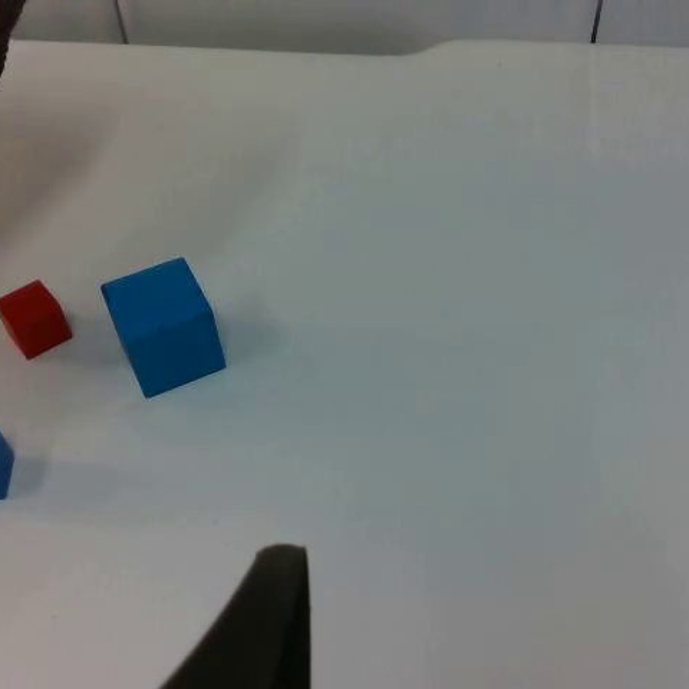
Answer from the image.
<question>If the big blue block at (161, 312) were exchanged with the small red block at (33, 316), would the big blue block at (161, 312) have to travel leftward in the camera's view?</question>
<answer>yes</answer>
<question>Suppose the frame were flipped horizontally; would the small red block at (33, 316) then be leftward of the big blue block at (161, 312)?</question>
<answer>no</answer>
